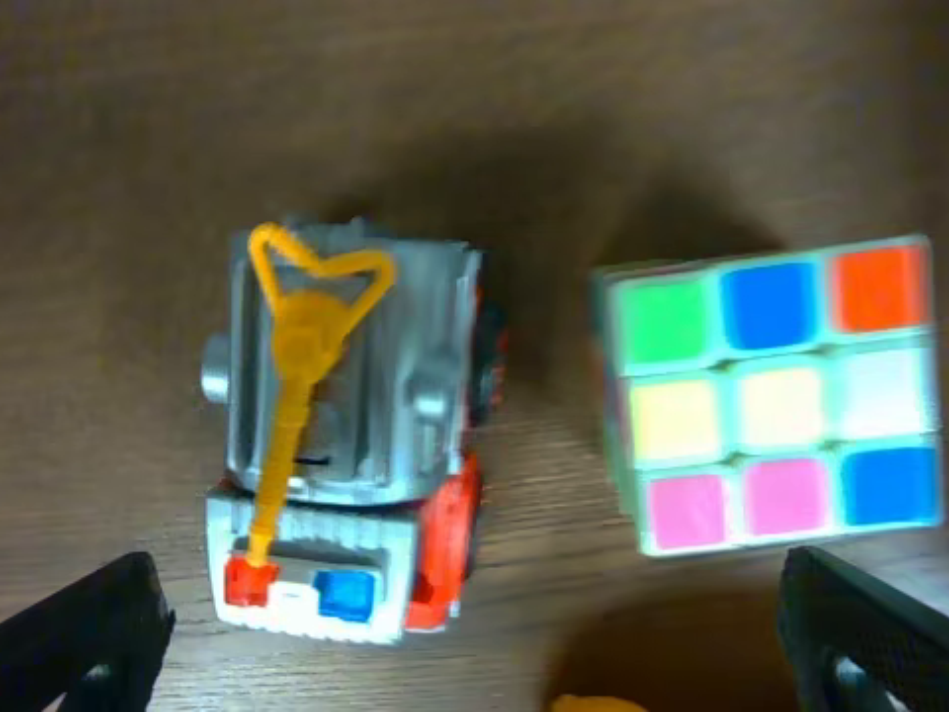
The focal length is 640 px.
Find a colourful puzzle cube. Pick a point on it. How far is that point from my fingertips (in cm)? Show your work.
Where the fingertips would meet: pixel (473, 585), depth: about 9.5 cm
Colourful puzzle cube: pixel (768, 349), depth: about 11.8 cm
Ahead = object depth - fingertip depth = 11.8 - 9.5 = 2.3 cm
Right of the fingertips: about 5.4 cm
Down from the fingertips: about -3.5 cm
Total distance = sqrt(ahead^2 + right^2 + down^2) = sqrt(2.3^2 + 5.4^2 + (-3.5)^2) = 6.8 cm
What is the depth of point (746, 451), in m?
0.121
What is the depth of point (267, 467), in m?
0.110
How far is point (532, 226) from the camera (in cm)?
17.5
